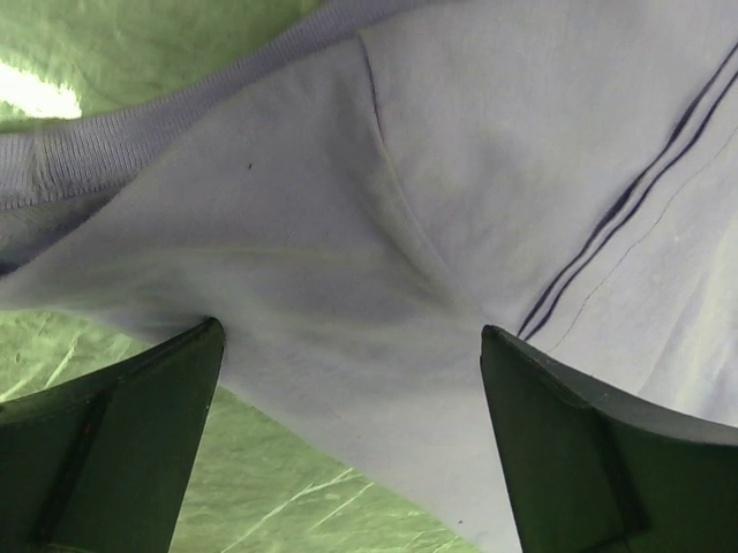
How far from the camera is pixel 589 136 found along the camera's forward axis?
0.145 metres

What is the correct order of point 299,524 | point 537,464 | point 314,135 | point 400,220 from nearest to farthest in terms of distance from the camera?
point 537,464 < point 314,135 < point 400,220 < point 299,524

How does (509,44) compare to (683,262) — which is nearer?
(509,44)

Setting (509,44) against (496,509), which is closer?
(509,44)

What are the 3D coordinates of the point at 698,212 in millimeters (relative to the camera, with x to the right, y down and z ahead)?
(131, -27, 177)

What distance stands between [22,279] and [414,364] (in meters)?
0.132

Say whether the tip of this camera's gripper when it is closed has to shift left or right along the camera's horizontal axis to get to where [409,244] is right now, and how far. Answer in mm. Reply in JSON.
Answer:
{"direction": "right", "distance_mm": 20}

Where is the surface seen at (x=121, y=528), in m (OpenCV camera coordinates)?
(-0.050, 0.051, 0.091)

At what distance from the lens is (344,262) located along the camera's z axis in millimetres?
146

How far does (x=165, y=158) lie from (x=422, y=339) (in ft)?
0.359

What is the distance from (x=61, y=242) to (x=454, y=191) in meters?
0.111

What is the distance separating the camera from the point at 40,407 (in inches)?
3.04

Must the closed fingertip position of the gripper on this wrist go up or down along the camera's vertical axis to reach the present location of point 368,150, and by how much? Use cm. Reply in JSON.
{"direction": "up", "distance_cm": 5.4}

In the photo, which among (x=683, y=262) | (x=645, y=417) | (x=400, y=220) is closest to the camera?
(x=645, y=417)

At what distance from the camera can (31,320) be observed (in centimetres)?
13.4

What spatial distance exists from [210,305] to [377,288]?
0.180ft

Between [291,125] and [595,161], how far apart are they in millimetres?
102

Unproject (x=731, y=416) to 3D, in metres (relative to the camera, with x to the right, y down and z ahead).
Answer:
(0.235, 0.088, 0.287)

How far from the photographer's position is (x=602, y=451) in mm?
71

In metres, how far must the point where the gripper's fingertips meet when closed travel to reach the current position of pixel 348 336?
0.015

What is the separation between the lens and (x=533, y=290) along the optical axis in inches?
7.03

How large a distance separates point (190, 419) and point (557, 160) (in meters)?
0.137

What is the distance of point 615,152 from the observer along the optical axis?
5.94 inches

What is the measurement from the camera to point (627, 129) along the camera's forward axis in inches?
5.78

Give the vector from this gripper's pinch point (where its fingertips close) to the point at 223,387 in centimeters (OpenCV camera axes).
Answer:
(-4.8, 2.3, 1.9)

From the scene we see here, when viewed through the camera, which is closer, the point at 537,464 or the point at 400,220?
the point at 537,464

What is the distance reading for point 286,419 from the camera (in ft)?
0.613
